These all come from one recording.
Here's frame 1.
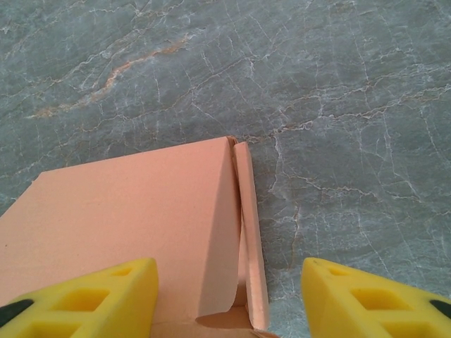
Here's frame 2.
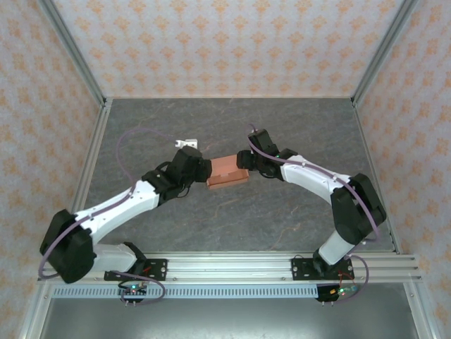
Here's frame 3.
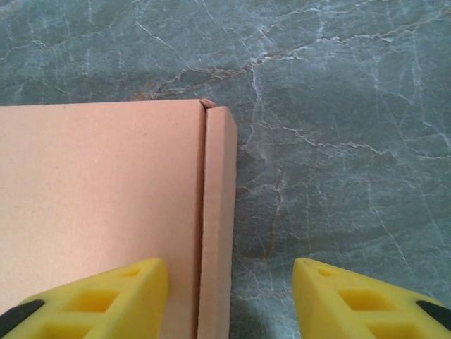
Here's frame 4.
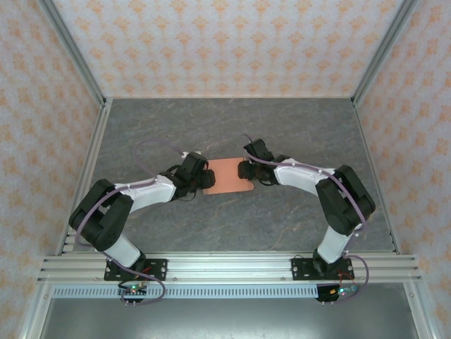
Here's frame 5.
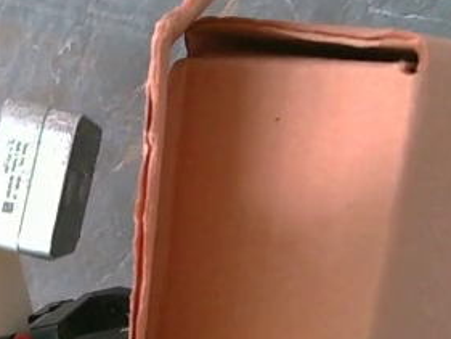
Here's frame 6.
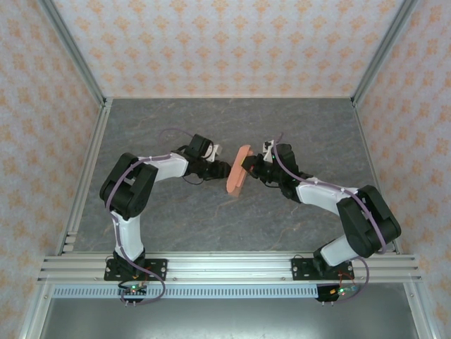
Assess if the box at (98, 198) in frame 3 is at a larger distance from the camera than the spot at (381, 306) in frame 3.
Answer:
yes
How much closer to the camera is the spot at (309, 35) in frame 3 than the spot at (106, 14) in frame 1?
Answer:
13.2 centimeters
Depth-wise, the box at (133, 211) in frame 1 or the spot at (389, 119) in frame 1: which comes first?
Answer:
the box at (133, 211) in frame 1
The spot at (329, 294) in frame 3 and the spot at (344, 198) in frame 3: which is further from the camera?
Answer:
the spot at (344, 198) in frame 3
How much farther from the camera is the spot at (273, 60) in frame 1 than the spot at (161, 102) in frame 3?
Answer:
10.6 centimeters
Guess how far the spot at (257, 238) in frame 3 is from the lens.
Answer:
12.7 centimeters
